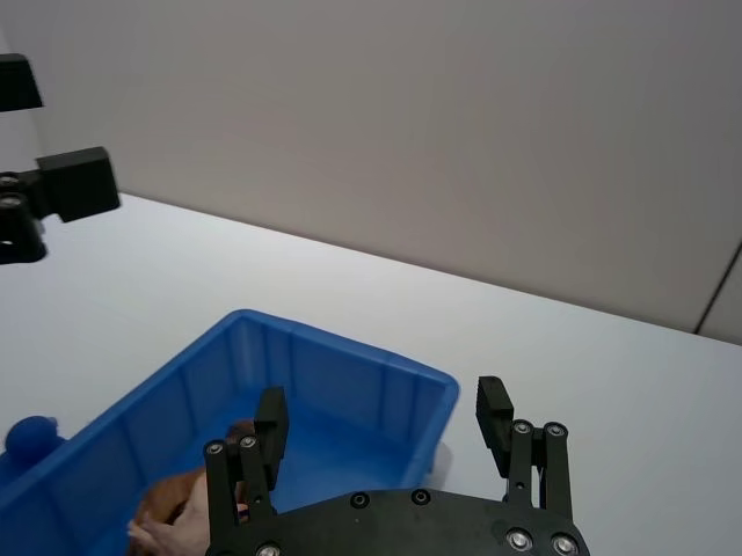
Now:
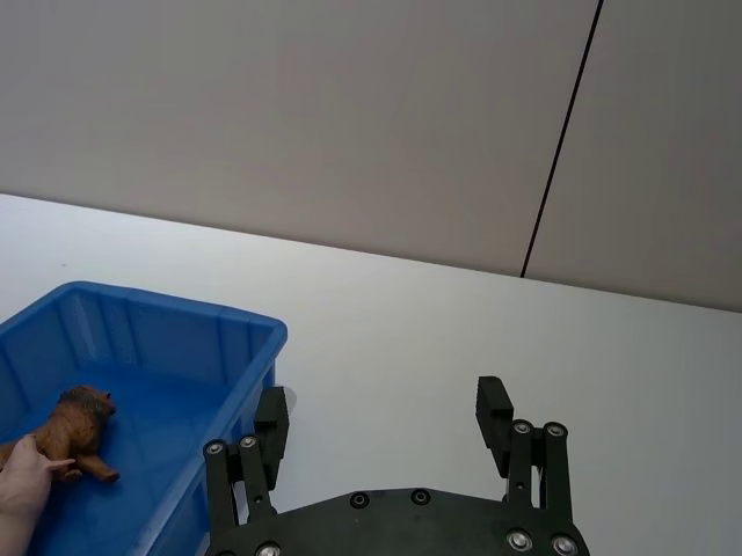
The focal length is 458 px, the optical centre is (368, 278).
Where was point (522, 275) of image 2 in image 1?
[695, 331]
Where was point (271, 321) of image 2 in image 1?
[443, 377]
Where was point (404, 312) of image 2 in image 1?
[561, 365]
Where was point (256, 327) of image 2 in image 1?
[425, 380]
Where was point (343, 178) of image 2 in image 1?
[497, 210]
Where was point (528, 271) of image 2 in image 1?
[703, 328]
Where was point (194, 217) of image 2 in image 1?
[334, 237]
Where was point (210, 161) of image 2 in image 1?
[357, 184]
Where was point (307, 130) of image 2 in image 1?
[464, 158]
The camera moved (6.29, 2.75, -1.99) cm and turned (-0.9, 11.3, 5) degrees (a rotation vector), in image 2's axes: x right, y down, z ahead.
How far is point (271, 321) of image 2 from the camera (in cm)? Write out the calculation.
Match in image 1: (443, 377)
Lens distortion: small
With the camera's turn undone = (443, 377) rotated by (0.9, -11.3, -5) degrees = (360, 365)
Shift in x = 360 - 271 = 89 px
Pixels from centre = 360 - 368 = -8 px
Depth = (focal length * move right - pixels from centre * move ahead) / shift = (458 * 6.29 - (-8) * (-1.99)) / 89 = (2880.82 - 15.92) / 89 = 2864.9 / 89 = 32.2 cm
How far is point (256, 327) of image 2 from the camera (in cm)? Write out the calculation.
Match in image 1: (425, 380)
Lens distortion: small
With the camera's turn undone = (425, 380) rotated by (0.9, -11.3, -5) degrees = (343, 370)
Shift in x = 343 - 256 = 87 px
Pixels from centre = 343 - 368 = -25 px
Depth = (focal length * move right - pixels from centre * move ahead) / shift = (458 * 6.29 - (-25) * (-1.99)) / 87 = (2880.82 - 49.75) / 87 = 2831.07 / 87 = 32.5 cm
